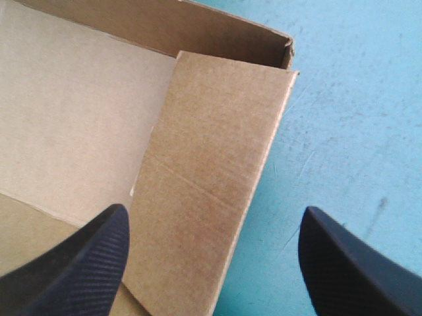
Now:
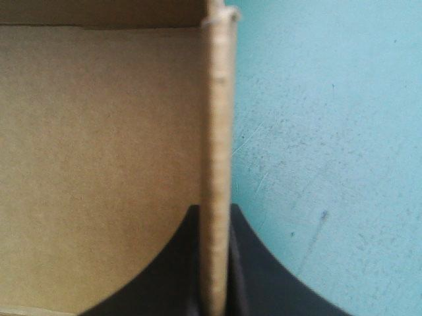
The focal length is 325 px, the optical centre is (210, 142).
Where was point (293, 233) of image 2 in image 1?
[344, 224]
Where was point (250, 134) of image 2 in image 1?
[291, 103]
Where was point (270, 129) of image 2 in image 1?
[317, 95]
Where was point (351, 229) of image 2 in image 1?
[414, 218]
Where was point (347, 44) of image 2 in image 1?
out of view
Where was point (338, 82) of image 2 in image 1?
[407, 32]
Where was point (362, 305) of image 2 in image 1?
out of view
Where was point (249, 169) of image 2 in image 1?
[290, 147]
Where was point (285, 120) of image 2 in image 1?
[336, 84]
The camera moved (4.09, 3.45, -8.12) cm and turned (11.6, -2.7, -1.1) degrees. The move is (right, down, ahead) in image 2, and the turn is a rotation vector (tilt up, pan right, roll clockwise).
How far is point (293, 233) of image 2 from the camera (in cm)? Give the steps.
In image 1: (344, 224)
Lens distortion: small
With the camera's turn undone = (344, 224) rotated by (-11.6, 2.7, 1.1) degrees = (371, 305)
Disparity in x = 371 - 293 = 78 px
Pixels from centre = 371 - 210 = 161 px
Depth = (focal length * move right - pixels from centre * move ahead) / disparity = (325 * 4.09 - 161 * (-8.12)) / 78 = (1329.25 - (-1307.32)) / 78 = 2636.57 / 78 = 33.8 cm
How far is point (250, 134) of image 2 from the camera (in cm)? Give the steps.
In image 1: (291, 103)
Lens distortion: small
With the camera's turn undone = (291, 103) rotated by (-11.6, 2.7, 1.1) degrees = (307, 171)
Disparity in x = 307 - 250 = 57 px
Pixels from centre = 307 - 210 = 97 px
Depth = (focal length * move right - pixels from centre * move ahead) / disparity = (325 * 4.09 - 97 * (-8.12)) / 57 = (1329.25 - (-787.64)) / 57 = 2116.89 / 57 = 37.1 cm
